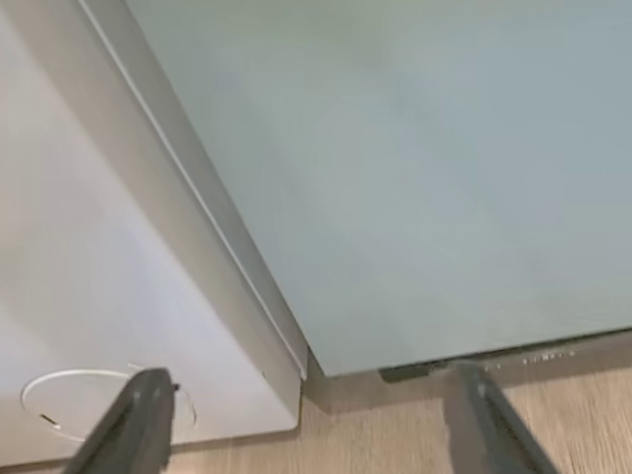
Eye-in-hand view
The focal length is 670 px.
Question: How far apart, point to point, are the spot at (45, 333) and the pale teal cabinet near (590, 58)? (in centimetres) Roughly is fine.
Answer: Looks like 29 cm.

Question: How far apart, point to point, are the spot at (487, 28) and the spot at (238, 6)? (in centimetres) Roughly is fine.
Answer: Looks like 8 cm.

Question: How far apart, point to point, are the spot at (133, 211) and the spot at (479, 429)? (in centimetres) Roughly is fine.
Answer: Looks like 23 cm.

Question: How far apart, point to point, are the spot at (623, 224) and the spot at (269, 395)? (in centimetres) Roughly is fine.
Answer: Looks like 23 cm.

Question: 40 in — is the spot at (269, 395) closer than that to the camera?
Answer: yes

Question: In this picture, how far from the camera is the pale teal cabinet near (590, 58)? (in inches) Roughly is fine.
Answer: About 9 in from the camera.

